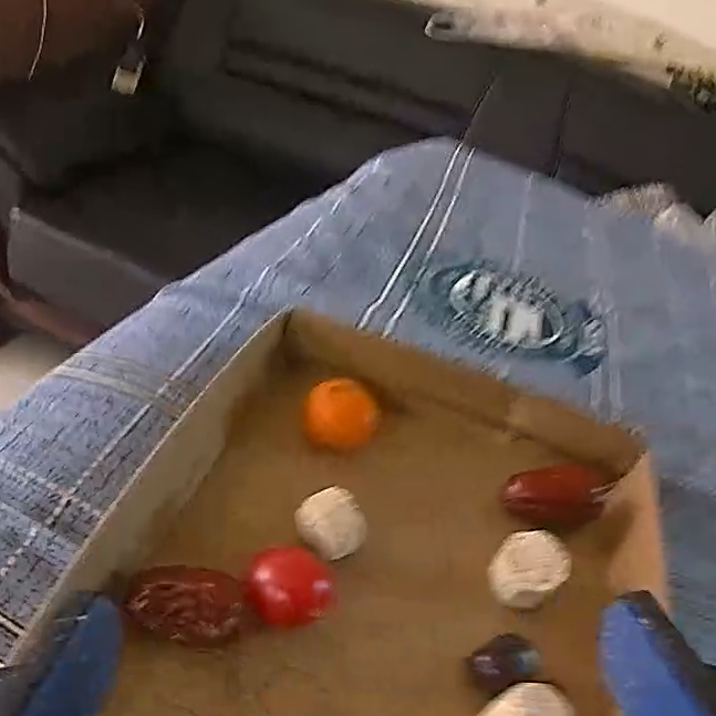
Question: Which one is closer up, the tomato located at (291, 584) or the box located at (188, 428)? Return JSON.
Answer: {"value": "tomato"}

Question: Which one is closer up, the red date located at (552, 494) or the wrinkled date located at (183, 604)? Return JSON.
Answer: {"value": "wrinkled date"}

Question: Which one is closer up, the dark fruit located at (500, 661) or the orange located at (341, 414)? Return JSON.
Answer: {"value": "dark fruit"}

Question: I'm about to grab the tomato located at (291, 584). How wide is it? I need it in millimetres. Return JSON.
Answer: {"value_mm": 31}

Question: How wide must the gripper open to fit around the orange located at (341, 414)? I need it in millimetres. Return JSON.
Answer: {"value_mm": 38}

